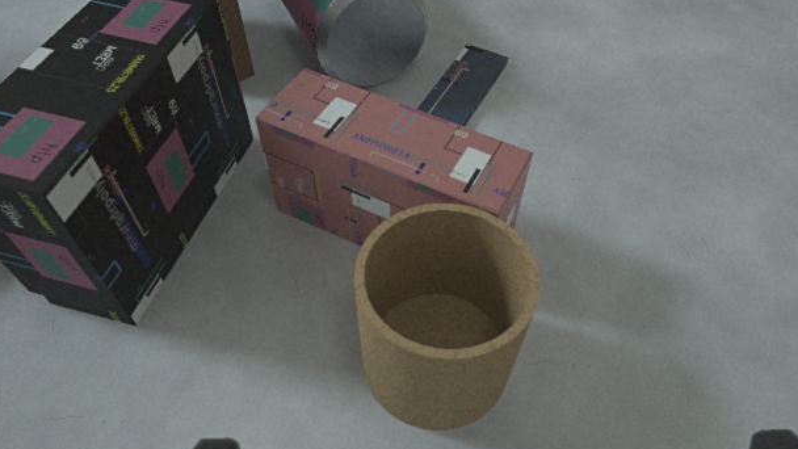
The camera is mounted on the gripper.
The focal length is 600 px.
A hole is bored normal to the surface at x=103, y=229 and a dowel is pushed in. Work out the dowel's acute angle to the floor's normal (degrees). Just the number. 90
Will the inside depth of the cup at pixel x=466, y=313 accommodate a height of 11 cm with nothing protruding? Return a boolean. false
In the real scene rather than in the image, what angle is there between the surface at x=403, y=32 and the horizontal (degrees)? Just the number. 90
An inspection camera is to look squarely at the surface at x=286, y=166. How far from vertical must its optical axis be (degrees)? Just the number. 90
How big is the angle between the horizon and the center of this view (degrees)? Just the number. 51
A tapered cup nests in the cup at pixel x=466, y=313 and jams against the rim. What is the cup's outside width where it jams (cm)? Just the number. 6
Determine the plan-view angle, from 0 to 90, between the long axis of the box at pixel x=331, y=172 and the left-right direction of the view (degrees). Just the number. 28
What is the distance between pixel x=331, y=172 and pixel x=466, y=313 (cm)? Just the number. 8
